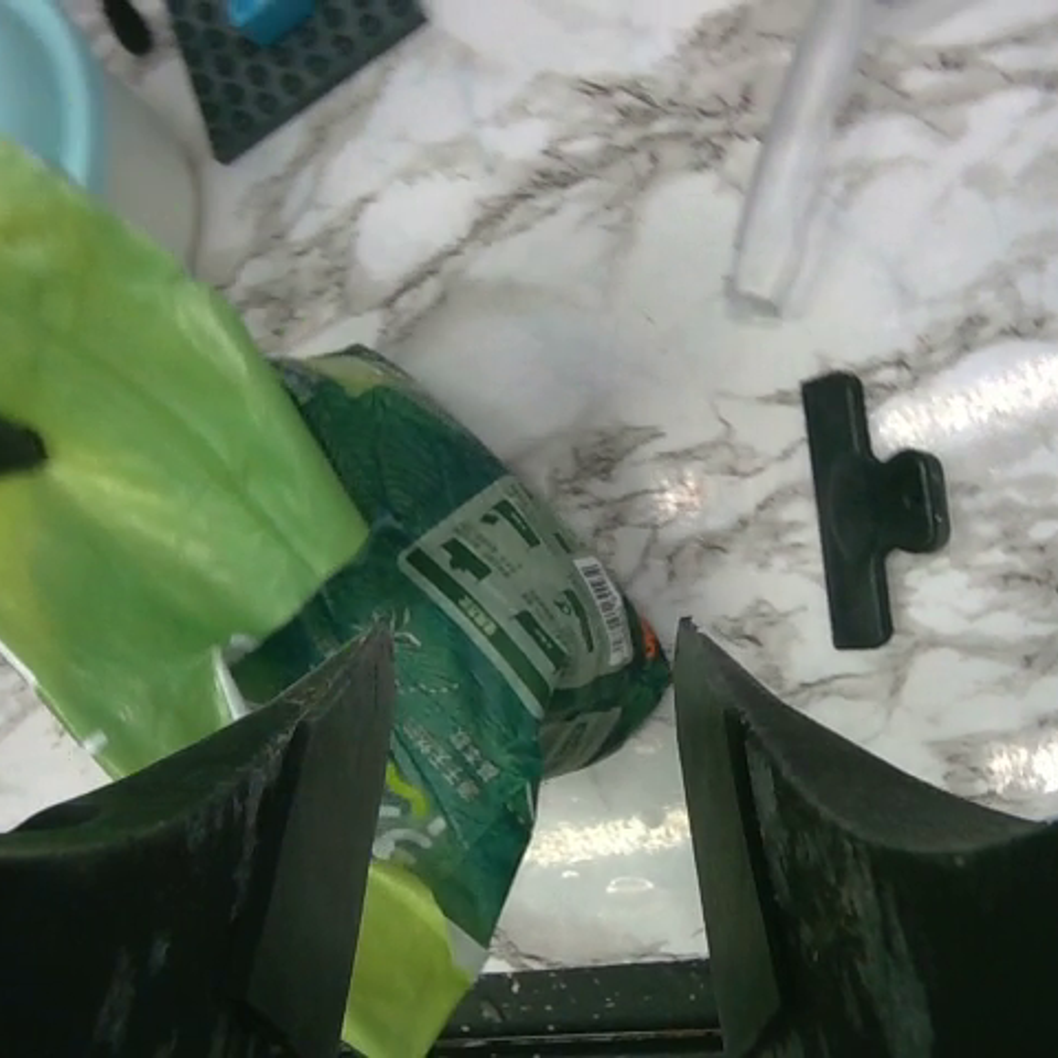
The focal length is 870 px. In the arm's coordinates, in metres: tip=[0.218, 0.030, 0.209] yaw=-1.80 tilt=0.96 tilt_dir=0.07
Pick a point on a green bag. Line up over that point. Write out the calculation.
Green bag: pixel (530, 666)
Spot straight below the gripper: (755, 597)
Offset right in the picture ≈ -0.045 m
Offset up in the picture ≈ -0.017 m
Picture right, in the arm's axes = (cos(yaw), sin(yaw)) = (cos(-1.80), sin(-1.80)) = (-0.227, -0.974)
Picture up, in the arm's axes = (-sin(yaw), cos(yaw)) = (0.974, -0.227)
Move = offset right · picture right + offset up · picture up = -0.045 · (-0.227, -0.974) + (-0.017) · (0.974, -0.227) = (-0.006, 0.048) m
New position = tip + move = (0.218, 0.030) + (-0.006, 0.048) = (0.212, 0.078) m
Distance to move = √((-0.006)² + 0.048²) = 0.048 m
Lined up before moving (within 0.02 m)? 0.048 ≥ 0.02, so no
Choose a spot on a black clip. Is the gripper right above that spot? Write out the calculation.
Black clip: pixel (878, 508)
Spot straight below the gripper: (755, 597)
Offset right in the picture ≈ 0.047 m
Offset up in the picture ≈ 0.032 m
Picture right, in the arm's axes = (cos(yaw), sin(yaw)) = (cos(-1.80), sin(-1.80)) = (-0.227, -0.974)
Picture up, in the arm's axes = (-sin(yaw), cos(yaw)) = (0.974, -0.227)
Move = offset right · picture right + offset up · picture up = 0.047 · (-0.227, -0.974) + 0.032 · (0.974, -0.227) = (0.020, -0.053) m
New position = tip + move = (0.218, 0.030) + (0.020, -0.053) = (0.238, -0.023) m
Distance to move = √(0.020² + (-0.053)²) = 0.057 m
Lined up (within 0.02 m)? 0.057 ≥ 0.02, so no
